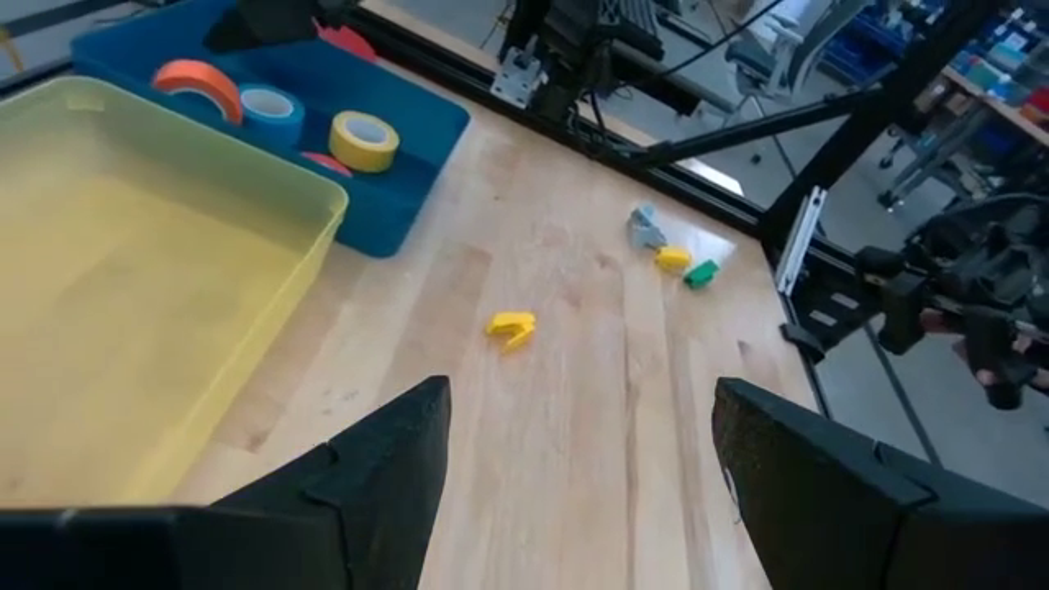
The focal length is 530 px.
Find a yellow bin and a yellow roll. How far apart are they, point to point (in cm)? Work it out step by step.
Yellow bin: pixel (169, 228), depth ≈ 36.3 cm
Yellow roll: pixel (366, 140), depth ≈ 48.4 cm
Difference in the image plane ≈ 13.9 cm
Depth difference = 48.4 - 36.3 = 12.1 cm
Distance = √(difference in the image plane² + depth difference²) = √(13.9² + 12.1²) = 18.4 cm
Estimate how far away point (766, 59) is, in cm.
338.0
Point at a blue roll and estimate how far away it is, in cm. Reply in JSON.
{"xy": [274, 113], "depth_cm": 45.7}
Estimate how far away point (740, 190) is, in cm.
82.7
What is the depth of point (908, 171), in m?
3.819
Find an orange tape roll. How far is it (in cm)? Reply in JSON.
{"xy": [190, 76], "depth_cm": 38.2}
